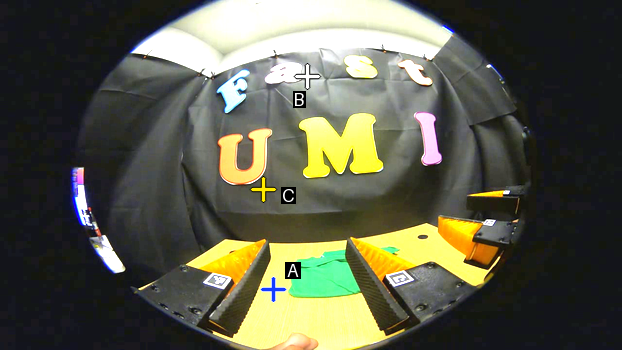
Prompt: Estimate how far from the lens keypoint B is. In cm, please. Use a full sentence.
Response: Judging by eye, keypoint B is 70.4 centimeters from the camera.

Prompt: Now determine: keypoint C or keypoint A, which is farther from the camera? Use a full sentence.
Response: Given keypoint C and keypoint A, the farther one from the lens is keypoint C.

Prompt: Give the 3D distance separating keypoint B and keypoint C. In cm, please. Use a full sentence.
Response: The estimated distance from keypoint C to keypoint B is 73.8 centimeters.

